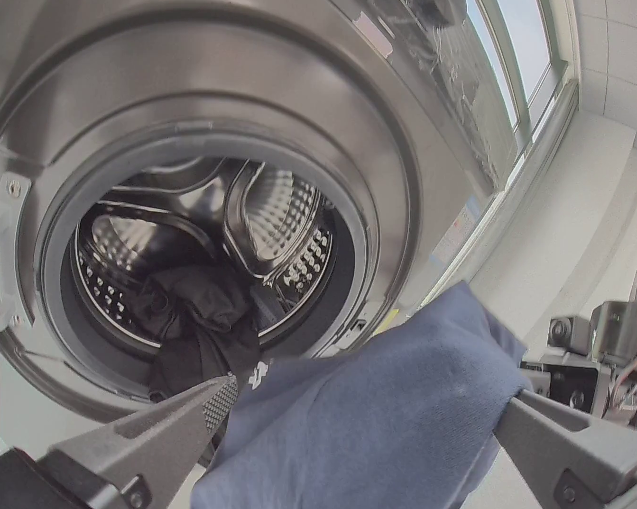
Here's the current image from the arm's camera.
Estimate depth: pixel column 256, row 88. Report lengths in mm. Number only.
138
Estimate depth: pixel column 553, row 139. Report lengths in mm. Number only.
1459
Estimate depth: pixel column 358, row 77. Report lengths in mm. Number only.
151
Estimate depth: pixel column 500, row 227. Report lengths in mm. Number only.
1709
